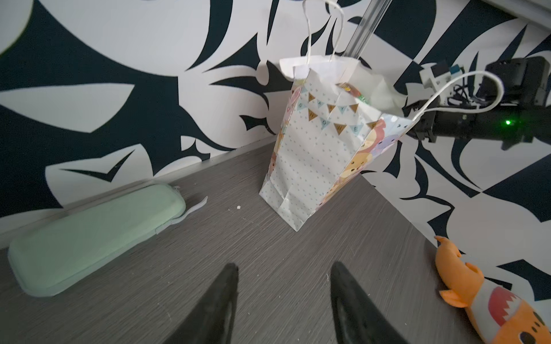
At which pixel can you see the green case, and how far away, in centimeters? 89,238, 24.0 centimeters
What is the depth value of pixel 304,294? Roughly 32.9 centimeters from the viewpoint.
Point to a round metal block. I can't spot any round metal block.
